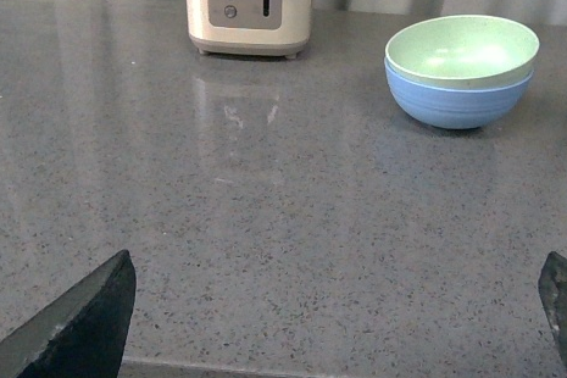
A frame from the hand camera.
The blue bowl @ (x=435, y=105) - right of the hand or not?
Yes.
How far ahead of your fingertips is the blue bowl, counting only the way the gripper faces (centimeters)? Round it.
Looking down the gripper's axis, the fingertips are behind the blue bowl by 32 cm.
